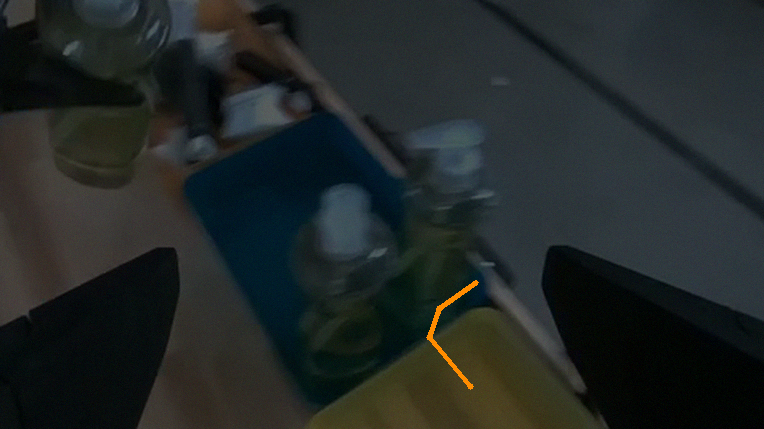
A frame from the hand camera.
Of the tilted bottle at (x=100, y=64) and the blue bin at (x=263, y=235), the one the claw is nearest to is the tilted bottle.
